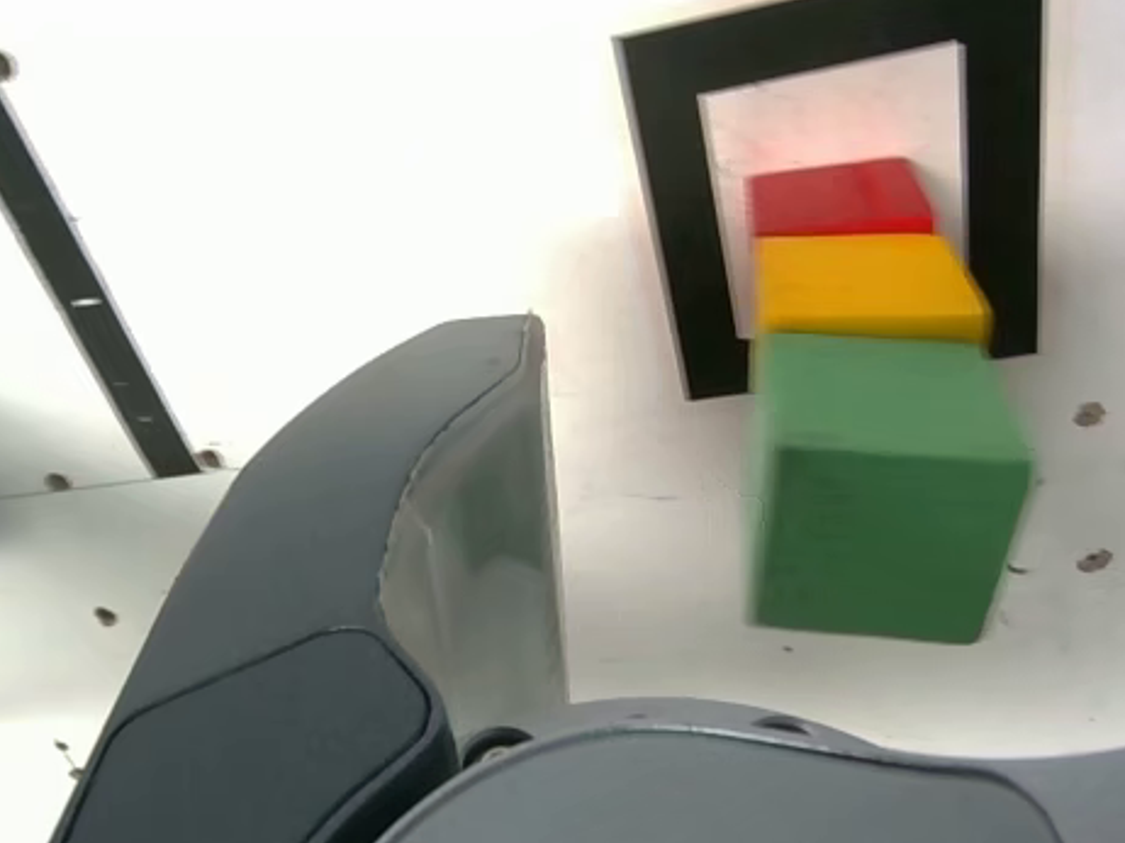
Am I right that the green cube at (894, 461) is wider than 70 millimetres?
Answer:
no
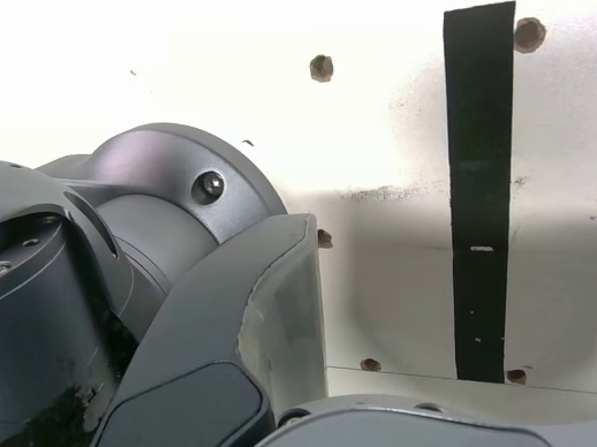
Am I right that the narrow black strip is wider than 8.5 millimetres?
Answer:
yes
